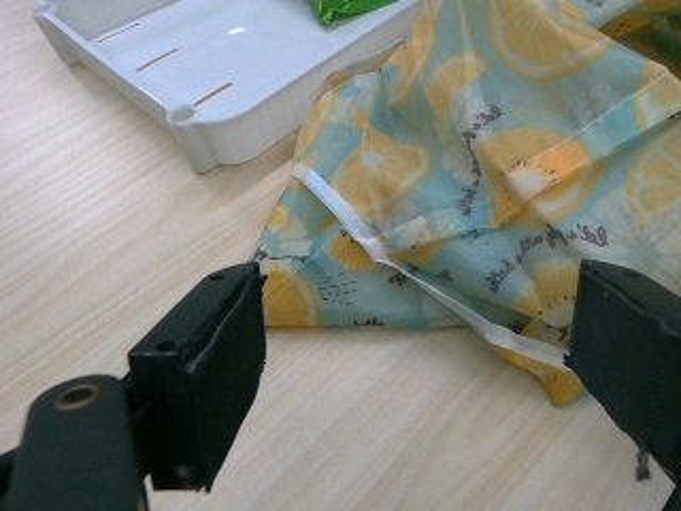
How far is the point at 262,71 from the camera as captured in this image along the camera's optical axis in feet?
1.068

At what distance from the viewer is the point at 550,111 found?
14.8 centimetres

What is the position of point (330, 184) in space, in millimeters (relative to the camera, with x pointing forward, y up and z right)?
(213, 33, -4)

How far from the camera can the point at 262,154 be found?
0.281m

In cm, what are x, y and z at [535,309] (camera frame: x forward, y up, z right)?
(15.2, -1.9, 6.7)

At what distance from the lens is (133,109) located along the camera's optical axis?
316 mm

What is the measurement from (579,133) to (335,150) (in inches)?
4.57

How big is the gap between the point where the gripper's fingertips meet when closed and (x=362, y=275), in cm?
8.5

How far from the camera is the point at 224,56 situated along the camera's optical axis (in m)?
0.339

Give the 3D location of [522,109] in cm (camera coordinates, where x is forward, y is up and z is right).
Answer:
(15.4, 5.0, 6.3)

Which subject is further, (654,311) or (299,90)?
(299,90)

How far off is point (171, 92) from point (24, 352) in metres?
0.183

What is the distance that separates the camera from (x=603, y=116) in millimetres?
134

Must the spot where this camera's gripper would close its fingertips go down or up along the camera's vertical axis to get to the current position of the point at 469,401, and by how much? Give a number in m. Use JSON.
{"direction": "down", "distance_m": 0.053}

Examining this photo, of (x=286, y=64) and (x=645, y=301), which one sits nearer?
(x=645, y=301)

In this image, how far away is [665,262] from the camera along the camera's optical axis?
0.401 ft

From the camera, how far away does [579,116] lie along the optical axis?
0.142 metres

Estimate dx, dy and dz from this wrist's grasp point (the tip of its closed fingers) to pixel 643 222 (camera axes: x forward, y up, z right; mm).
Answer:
(14, 17, 68)

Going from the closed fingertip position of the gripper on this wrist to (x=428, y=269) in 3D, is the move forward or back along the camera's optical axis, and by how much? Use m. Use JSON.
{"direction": "forward", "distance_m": 0.070}

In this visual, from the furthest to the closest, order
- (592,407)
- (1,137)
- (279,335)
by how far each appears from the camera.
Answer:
(1,137) → (279,335) → (592,407)

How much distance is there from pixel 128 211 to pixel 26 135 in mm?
108

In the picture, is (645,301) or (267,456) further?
(267,456)

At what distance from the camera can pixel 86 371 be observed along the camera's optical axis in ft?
0.699

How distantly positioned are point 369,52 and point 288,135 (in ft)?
0.238

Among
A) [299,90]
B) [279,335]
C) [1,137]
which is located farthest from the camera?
[1,137]

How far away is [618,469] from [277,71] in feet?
0.990

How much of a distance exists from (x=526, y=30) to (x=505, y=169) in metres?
0.050
